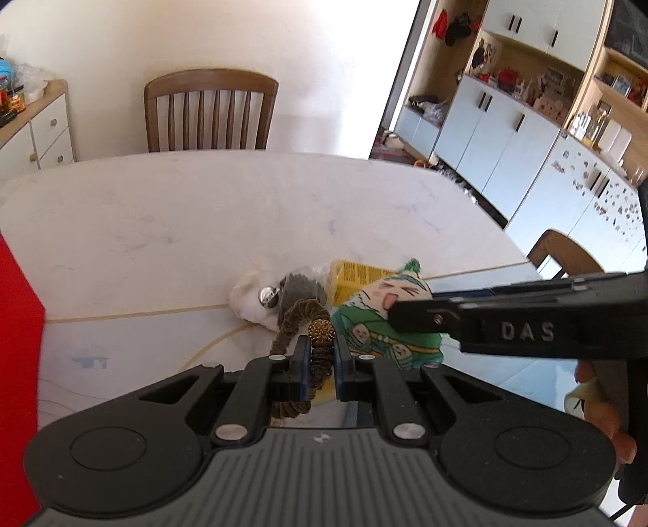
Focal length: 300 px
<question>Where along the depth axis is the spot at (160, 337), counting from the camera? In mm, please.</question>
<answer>220mm or so.</answer>
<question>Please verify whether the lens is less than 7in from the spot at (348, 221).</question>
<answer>No.</answer>
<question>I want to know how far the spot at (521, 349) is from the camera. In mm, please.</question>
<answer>Estimated at 87mm.</answer>
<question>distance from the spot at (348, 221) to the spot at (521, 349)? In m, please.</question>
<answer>They're about 0.314m apart.</answer>
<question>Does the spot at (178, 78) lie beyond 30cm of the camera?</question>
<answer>Yes.</answer>
